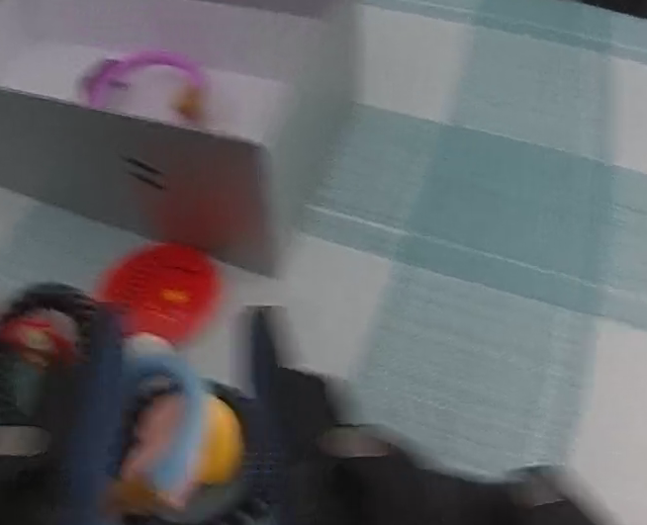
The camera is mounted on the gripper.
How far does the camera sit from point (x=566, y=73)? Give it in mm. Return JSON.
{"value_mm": 260}
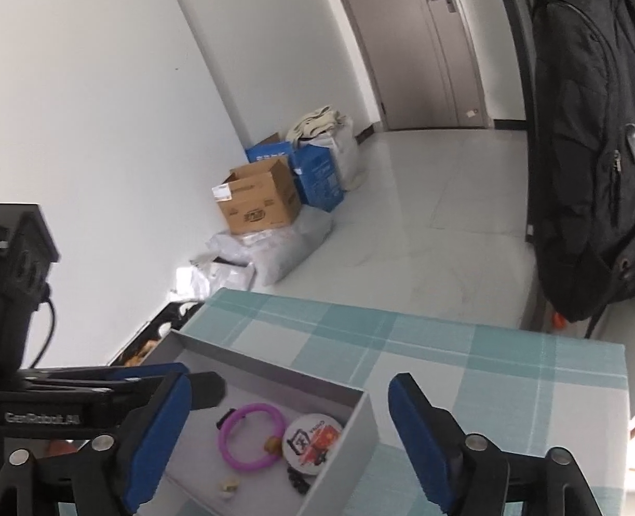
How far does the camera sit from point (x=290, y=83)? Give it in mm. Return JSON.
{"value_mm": 1566}
